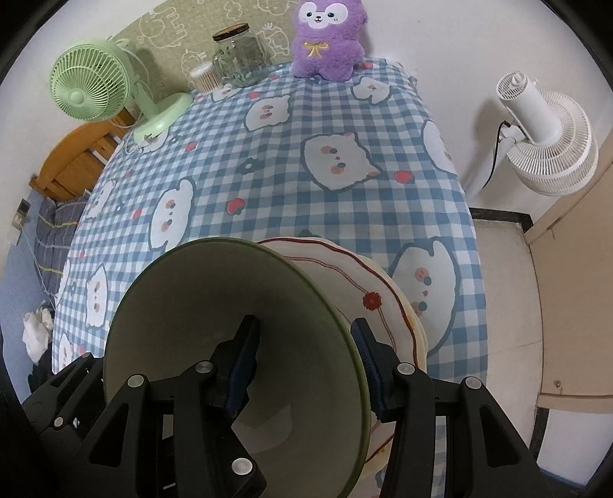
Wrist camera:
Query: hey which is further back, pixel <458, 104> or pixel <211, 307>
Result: pixel <458, 104>
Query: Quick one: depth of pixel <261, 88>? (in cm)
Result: 35.7 cm
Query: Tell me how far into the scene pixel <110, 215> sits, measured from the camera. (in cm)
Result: 31.6 cm
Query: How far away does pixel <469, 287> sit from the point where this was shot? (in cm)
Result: 18.1 cm
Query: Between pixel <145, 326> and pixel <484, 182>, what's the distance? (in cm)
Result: 71.9 cm
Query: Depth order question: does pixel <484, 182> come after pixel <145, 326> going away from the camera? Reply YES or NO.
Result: YES
